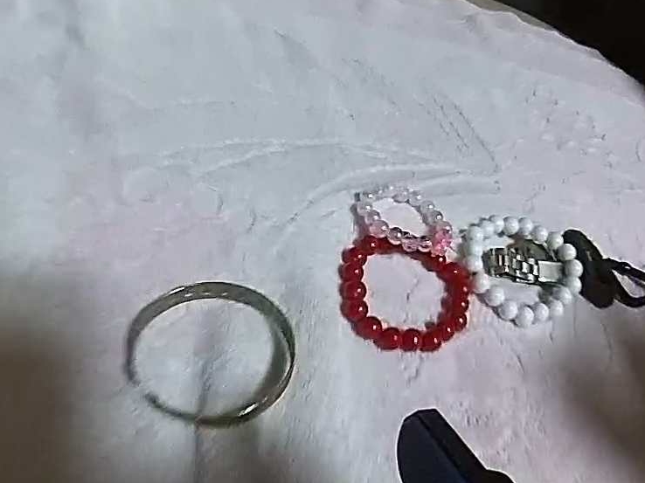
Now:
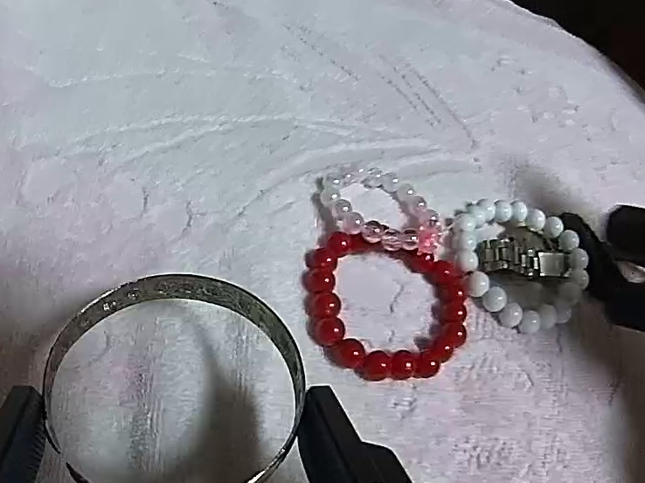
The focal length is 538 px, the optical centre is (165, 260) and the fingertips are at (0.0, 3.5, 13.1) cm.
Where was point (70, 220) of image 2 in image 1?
[160, 216]
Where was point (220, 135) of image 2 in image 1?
[280, 155]
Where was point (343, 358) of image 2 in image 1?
[365, 331]
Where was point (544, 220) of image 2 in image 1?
[546, 234]
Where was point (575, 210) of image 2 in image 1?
[581, 227]
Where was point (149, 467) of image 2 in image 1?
[214, 398]
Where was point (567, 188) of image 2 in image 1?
[579, 209]
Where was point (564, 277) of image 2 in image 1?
[560, 282]
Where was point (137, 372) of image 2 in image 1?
[208, 332]
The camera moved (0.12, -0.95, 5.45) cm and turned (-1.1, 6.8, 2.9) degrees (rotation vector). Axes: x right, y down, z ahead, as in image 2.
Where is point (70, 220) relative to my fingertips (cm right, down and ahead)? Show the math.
Same point in image 1: (160, 216)
Lens distortion: small
With the camera's turn undone = (160, 216) rotated by (1.1, -6.8, -2.9) degrees = (93, 207)
Disparity in x = 93 - 70 = 23 px
Pixels from centre = 93 - 165 = -72 px
Depth = (focal length * move right - pixels from centre * move ahead) / disparity = (538 * 0.12 - (-72) * 5.45) / 23 = (64.56 - (-392.4)) / 23 = 456.96 / 23 = 19.9 cm
Right of the camera = (x - centre x) * depth / focal length = (70 - 165) * 19.9 / 538 = -3.5 cm
Down from the camera = (y - centre y) * depth / focal length = (220 - 260) * 19.9 / 538 = -1.5 cm
Offset = (right, down, depth) - fingertips = (-3.5, -1.5, 19.9) - (0.0, 3.5, 13.1) = (-3.5, -5.0, 6.8) cm
Between the fingers? no
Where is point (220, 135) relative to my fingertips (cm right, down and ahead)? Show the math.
Same point in image 1: (280, 155)
Lens distortion: too large to triangulate
Depth ≈ 22.6 cm
Right of the camera = (x - centre x) * depth / focal length = (220 - 165) * 22.6 / 538 = 2.3 cm
Down from the camera = (y - centre y) * depth / focal length = (135 - 260) * 22.6 / 538 = -5.3 cm
Offset = (right, down, depth) - fingertips = (2.3, -5.3, 22.6) - (0.0, 3.5, 13.1) = (2.3, -8.8, 9.5) cm
Between the fingers? no
